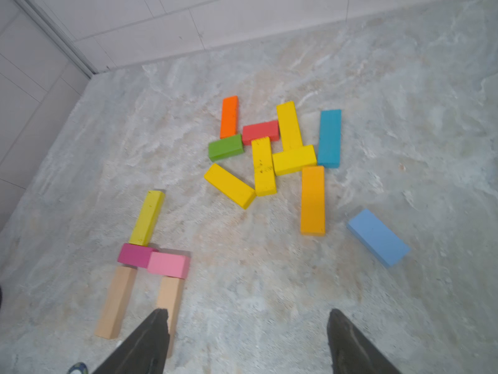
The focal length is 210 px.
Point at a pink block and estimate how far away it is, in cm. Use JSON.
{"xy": [171, 265], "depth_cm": 30.4}
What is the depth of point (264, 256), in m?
0.28
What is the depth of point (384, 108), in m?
0.32
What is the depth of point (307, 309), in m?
0.25
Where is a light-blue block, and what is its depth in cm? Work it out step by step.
Position in the image: (375, 235)
Edge pixels: (367, 248), (387, 227)
Apparent size = √((387 - 367)² + (248 - 227)²) = 29 px
Real size ≈ 3.2 cm
Distance = focal length × real size / apparent size = 210 × 3.2 / 29 = 23.2 cm
